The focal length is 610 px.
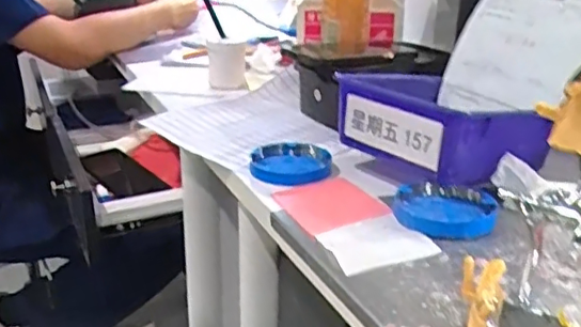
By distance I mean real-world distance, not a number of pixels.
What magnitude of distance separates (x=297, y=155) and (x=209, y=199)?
0.760 ft

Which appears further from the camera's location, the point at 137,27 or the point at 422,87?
the point at 137,27

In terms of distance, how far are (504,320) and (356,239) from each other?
13.9cm

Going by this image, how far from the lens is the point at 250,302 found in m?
0.678

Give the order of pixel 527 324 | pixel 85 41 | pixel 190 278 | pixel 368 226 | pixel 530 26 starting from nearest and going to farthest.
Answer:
pixel 527 324 < pixel 368 226 < pixel 530 26 < pixel 190 278 < pixel 85 41

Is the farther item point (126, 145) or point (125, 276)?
point (125, 276)

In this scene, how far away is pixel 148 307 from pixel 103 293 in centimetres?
32.3

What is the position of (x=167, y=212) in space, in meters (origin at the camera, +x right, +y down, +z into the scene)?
(-0.170, 0.067, 0.844)

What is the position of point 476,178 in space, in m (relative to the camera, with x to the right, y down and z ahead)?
(0.162, 0.013, 0.532)

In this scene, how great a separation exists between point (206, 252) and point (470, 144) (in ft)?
1.650

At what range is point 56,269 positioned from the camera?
4.267 ft

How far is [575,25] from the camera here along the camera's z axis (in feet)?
2.011

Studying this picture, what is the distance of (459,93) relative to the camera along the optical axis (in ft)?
2.216

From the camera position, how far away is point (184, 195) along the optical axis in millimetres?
825

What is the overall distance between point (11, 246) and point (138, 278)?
0.274 meters

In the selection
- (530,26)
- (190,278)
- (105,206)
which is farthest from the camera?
(190,278)

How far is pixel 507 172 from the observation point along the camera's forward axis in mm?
524

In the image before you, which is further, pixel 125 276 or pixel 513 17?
pixel 125 276

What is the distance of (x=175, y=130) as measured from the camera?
715 mm

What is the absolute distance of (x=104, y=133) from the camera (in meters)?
1.151

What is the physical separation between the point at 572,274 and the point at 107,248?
97.0cm

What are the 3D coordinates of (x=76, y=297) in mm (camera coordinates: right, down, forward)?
(-452, 283, 1291)

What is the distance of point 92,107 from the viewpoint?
1336 mm
